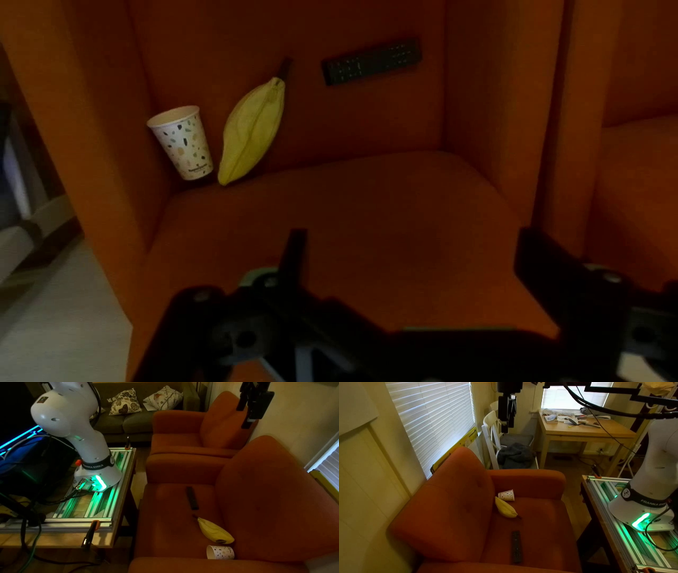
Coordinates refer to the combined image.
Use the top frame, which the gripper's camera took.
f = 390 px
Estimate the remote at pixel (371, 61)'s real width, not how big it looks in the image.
approx. 4.4 cm
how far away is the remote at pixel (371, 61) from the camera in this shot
approx. 71.0 cm
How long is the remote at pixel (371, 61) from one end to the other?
approx. 18.2 cm
